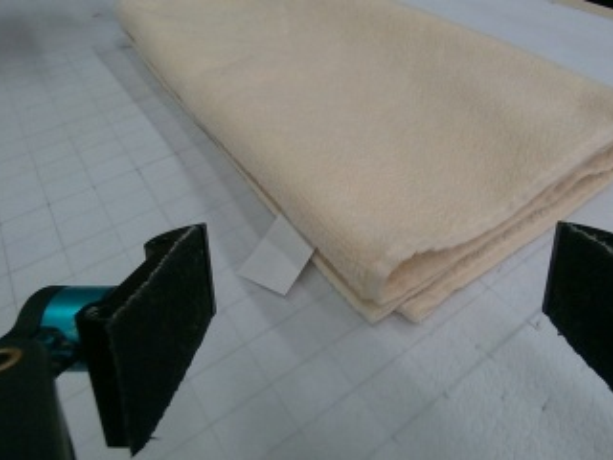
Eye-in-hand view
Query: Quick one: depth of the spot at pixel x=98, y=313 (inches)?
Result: 2.6 in
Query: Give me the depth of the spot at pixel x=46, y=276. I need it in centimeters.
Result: 19.4 cm
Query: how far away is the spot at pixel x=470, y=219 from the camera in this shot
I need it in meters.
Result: 0.164 m
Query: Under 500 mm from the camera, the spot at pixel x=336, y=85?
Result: yes
